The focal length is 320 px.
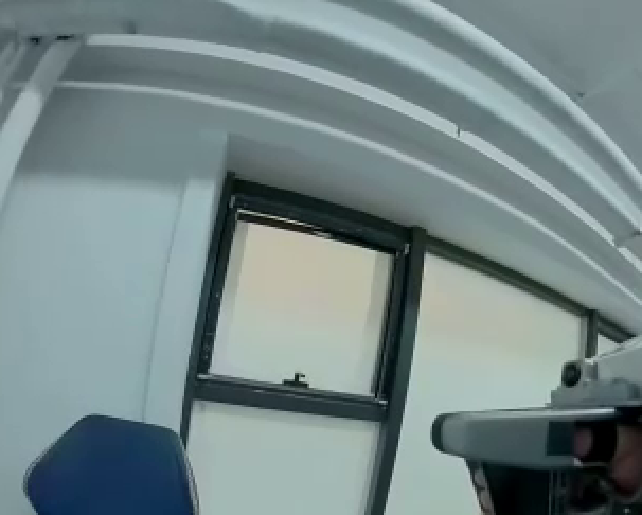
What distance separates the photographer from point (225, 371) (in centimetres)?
121.8

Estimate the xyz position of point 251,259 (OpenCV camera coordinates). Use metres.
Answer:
(-0.299, 0.002, 1.386)

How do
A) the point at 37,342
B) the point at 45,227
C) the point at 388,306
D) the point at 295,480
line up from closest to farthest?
the point at 37,342, the point at 45,227, the point at 295,480, the point at 388,306

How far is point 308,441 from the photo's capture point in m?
1.19

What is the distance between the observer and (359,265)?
60.37 inches

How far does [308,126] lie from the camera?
4.103 ft

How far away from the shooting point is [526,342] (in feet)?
5.75

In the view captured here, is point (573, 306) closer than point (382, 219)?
No

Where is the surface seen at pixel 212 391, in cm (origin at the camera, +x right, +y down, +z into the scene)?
(-42.0, 49.8, 110.7)

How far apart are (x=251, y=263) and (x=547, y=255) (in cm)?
148.1

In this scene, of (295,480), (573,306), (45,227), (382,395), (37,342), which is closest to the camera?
(37,342)

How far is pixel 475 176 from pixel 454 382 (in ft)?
3.29

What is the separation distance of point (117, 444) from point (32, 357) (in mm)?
447

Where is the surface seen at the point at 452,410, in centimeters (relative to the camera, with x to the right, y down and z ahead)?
(69.7, 74.3, 145.6)

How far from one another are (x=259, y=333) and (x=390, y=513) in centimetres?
109.6

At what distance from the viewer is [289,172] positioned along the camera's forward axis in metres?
1.33

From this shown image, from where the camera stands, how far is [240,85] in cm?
121.0

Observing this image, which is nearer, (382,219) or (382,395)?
(382,395)

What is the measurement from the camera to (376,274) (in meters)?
1.55

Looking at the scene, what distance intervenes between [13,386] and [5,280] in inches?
13.57

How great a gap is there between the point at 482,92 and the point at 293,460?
159.6 centimetres

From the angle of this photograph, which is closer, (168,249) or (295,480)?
(168,249)

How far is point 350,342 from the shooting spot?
1419 mm
